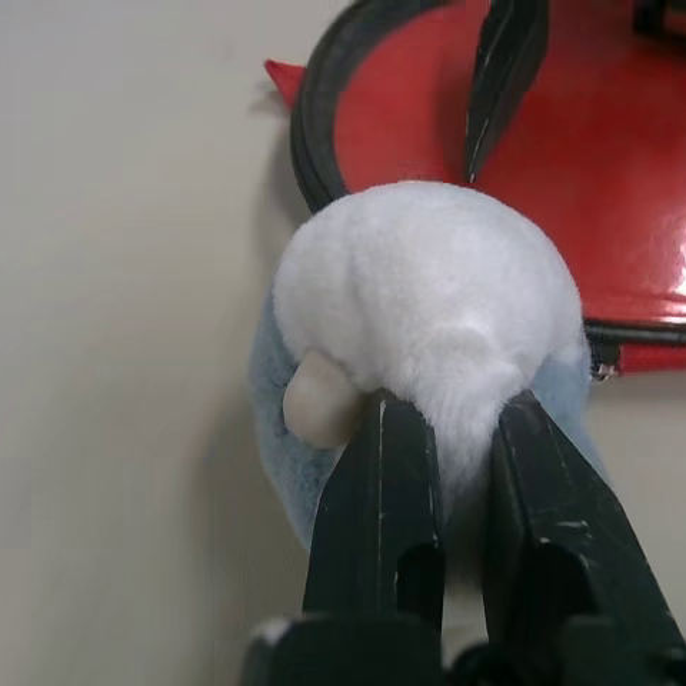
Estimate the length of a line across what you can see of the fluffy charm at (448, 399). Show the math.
Physical span ≈ 6.6 cm
Edges: (257, 426), (588, 380)
Span in the image = √((588 - 257)² + (426 - 380)²) = 334 px
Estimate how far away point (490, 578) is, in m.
0.073
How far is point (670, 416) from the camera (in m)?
0.136
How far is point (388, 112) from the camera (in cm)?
19.0
